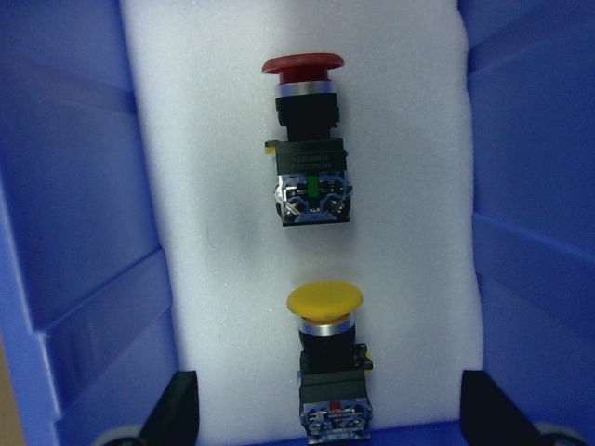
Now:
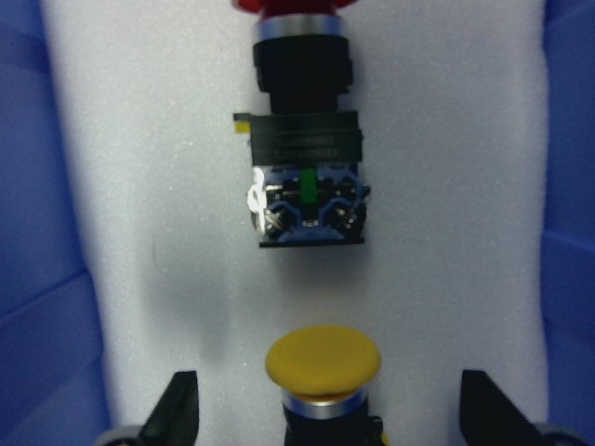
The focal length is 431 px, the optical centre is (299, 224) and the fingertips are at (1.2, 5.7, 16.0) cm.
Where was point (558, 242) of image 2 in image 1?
[483, 221]
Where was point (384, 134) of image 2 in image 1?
[363, 149]
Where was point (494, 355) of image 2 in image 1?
[443, 300]
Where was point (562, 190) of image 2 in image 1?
[484, 185]
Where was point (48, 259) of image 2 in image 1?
[140, 239]
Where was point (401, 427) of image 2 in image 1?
[380, 353]
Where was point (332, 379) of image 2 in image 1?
[330, 308]
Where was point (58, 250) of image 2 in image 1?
[144, 233]
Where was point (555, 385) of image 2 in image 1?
[486, 320]
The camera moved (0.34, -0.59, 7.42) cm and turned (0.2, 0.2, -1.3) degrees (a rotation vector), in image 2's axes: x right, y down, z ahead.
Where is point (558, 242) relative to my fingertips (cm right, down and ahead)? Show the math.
Same point in image 1: (483, 221)
Lens distortion: small
Corrected for the turn = (483, 221) rotated by (-0.2, -0.2, 1.3) degrees = (481, 227)
Disparity in x = 481 - 558 = -77 px
Pixels from centre = 481 - 299 = 182 px
Depth = (focal length * move right - pixels from centre * move ahead) / disparity = (431 * 0.34 - 182 * 7.42) / (-77) = (146.54 - 1350.44) / (-77) = -1203.9 / (-77) = 15.6 cm
Right of the camera = (x - centre x) * depth / focal length = (558 - 299) * 15.6 / 431 = 9.4 cm
Down from the camera = (y - centre y) * depth / focal length = (242 - 224) * 15.6 / 431 = 0.7 cm
Offset = (right, down, depth) - fingertips = (9.4, 0.7, 15.6) - (1.2, 5.7, 16.0) = (8.2, -5.0, -0.4) cm
Between the fingers? no
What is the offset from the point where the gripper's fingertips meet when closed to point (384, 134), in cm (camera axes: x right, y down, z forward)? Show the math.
Same point in image 1: (363, 149)
Lens distortion: small
Corrected for the turn = (363, 149) rotated by (-0.2, -0.2, 1.3) degrees = (363, 152)
Disparity in x = 363 - 384 = -21 px
Pixels from centre = 363 - 299 = 64 px
Depth = (focal length * move right - pixels from centre * move ahead) / disparity = (431 * 0.34 - 64 * 7.42) / (-21) = (146.54 - 474.88) / (-21) = -328.34 / (-21) = 15.6 cm
Right of the camera = (x - centre x) * depth / focal length = (384 - 299) * 15.6 / 431 = 3.1 cm
Down from the camera = (y - centre y) * depth / focal length = (134 - 224) * 15.6 / 431 = -3.3 cm
Offset = (right, down, depth) - fingertips = (3.1, -3.3, 15.6) - (1.2, 5.7, 16.0) = (1.9, -9.0, -0.4) cm
Between the fingers? no
